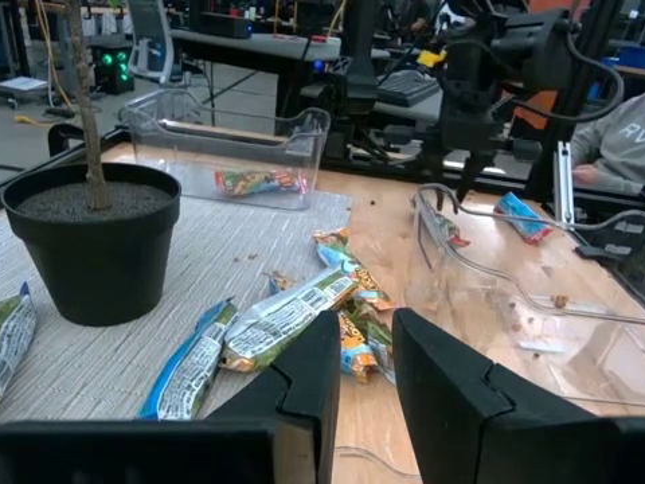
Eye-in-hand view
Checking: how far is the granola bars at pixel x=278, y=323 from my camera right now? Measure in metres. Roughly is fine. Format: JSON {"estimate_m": 0.33}
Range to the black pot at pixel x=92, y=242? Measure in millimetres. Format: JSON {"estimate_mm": 286}
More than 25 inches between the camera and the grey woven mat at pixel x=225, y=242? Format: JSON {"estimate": false}
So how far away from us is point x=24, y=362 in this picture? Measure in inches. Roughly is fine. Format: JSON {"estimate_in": 12}
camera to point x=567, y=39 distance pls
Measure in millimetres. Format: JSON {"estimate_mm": 417}
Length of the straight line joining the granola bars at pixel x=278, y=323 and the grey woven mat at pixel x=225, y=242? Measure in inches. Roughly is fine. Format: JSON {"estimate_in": 7}
